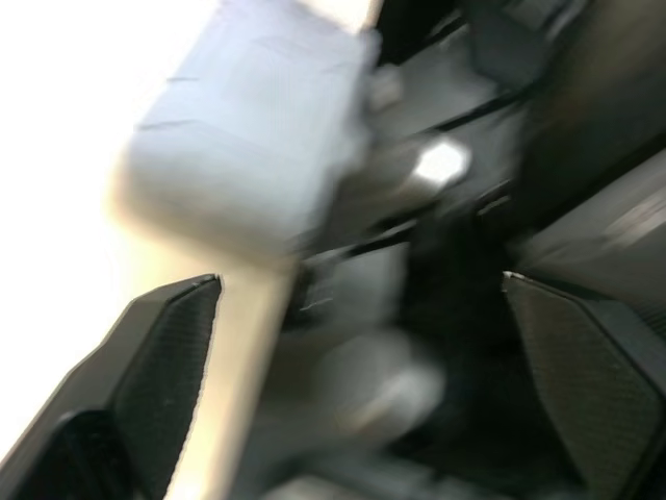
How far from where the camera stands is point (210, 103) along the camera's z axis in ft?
0.822

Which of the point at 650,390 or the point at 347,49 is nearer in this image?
the point at 650,390

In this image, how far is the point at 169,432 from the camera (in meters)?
0.071

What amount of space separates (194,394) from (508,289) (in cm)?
7.7

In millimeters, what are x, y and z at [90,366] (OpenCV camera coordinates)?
(-37, 18, 62)

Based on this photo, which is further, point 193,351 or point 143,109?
point 143,109

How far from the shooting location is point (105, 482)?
0.197 ft

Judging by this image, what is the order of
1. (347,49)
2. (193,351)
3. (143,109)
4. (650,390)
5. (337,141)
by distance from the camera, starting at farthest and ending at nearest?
(347,49)
(337,141)
(143,109)
(193,351)
(650,390)

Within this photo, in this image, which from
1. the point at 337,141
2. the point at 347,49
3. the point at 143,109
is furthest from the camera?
the point at 347,49

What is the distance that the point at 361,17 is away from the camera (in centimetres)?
36.3

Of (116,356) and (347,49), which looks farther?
(347,49)

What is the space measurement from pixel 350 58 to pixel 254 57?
3.39 inches

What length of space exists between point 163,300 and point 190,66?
225 millimetres

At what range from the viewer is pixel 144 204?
0.216 m

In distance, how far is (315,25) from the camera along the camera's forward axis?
329 millimetres

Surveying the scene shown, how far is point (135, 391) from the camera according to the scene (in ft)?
0.201

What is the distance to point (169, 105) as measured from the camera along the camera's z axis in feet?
0.787

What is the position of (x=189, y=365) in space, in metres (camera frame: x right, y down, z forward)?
(-0.029, 0.023, 0.082)

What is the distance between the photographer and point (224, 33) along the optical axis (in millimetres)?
279

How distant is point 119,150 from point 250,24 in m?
0.142

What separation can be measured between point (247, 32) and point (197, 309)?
263 millimetres

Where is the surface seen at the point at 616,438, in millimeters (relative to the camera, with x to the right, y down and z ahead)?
(46, 30, 65)
